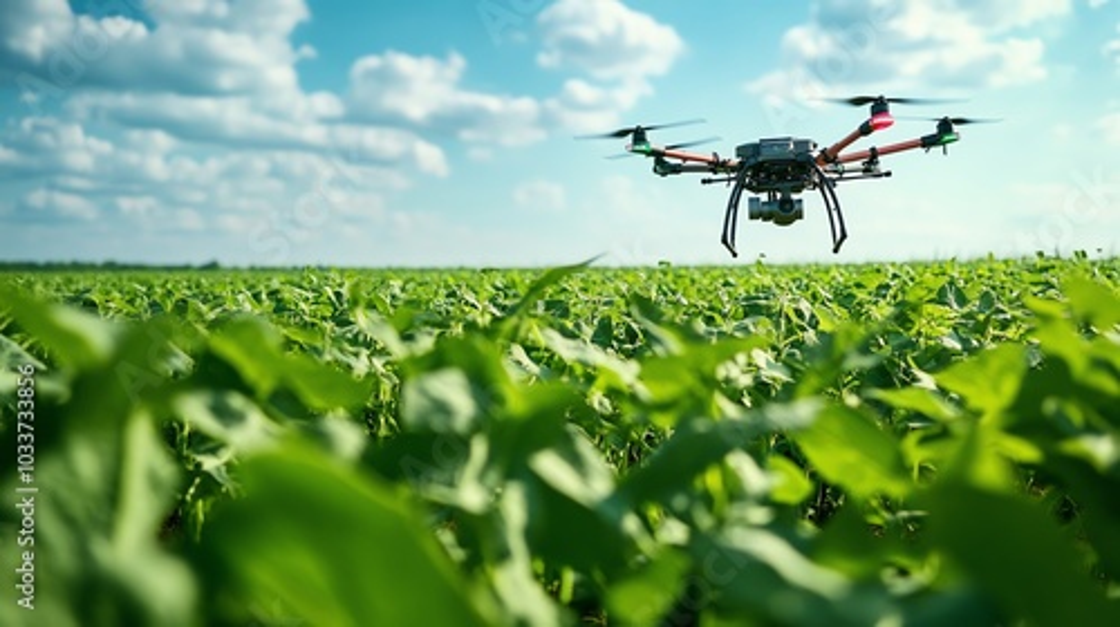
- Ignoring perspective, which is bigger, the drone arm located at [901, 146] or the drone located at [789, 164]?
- That's the drone.
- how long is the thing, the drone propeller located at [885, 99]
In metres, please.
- I'd put the drone propeller located at [885, 99] at 0.35 metres.
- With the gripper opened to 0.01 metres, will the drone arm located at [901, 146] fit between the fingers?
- No
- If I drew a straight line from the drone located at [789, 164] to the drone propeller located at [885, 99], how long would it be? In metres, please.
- Just about 0.35 metres.
